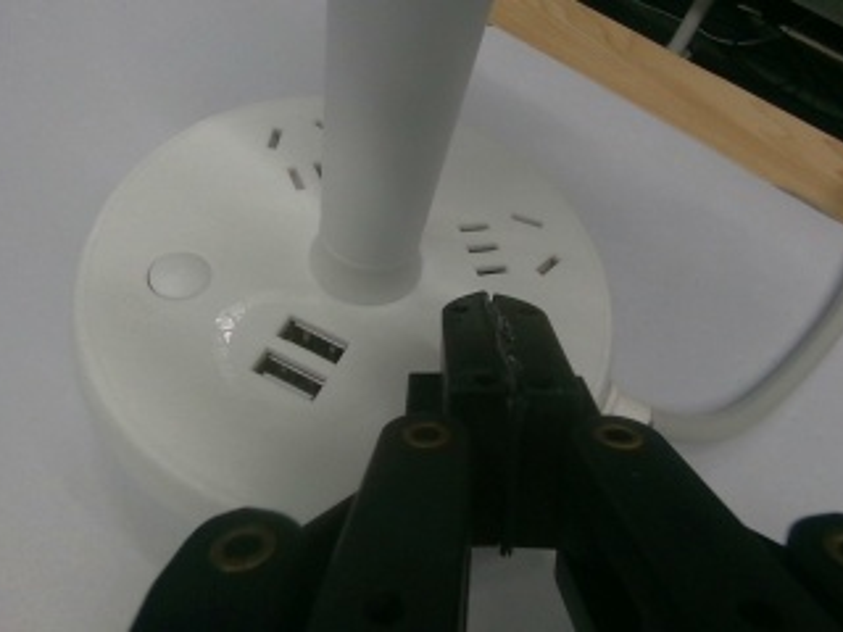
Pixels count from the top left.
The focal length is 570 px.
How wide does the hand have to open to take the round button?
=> 0.5 inches
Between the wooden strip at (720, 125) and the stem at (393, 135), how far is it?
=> 9.7 inches
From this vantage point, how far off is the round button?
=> 4.5 inches
